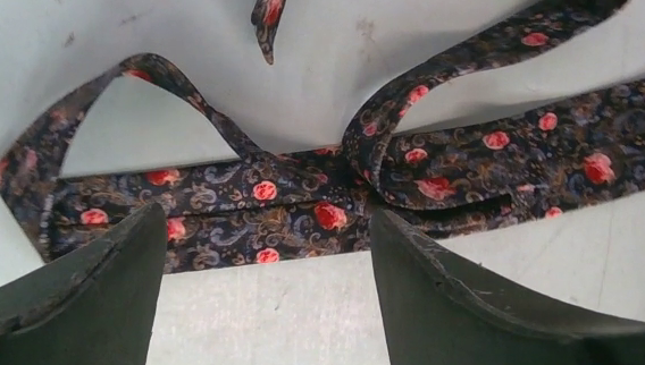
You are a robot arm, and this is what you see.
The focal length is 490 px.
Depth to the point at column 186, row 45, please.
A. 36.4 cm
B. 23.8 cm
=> B
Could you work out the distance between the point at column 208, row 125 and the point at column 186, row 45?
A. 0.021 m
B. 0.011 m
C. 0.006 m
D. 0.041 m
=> D
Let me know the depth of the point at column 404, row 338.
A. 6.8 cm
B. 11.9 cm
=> B
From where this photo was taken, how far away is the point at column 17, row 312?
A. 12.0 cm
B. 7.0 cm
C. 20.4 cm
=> B
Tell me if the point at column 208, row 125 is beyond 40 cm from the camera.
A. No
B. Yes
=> A
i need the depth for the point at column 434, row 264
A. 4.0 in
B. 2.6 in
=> A
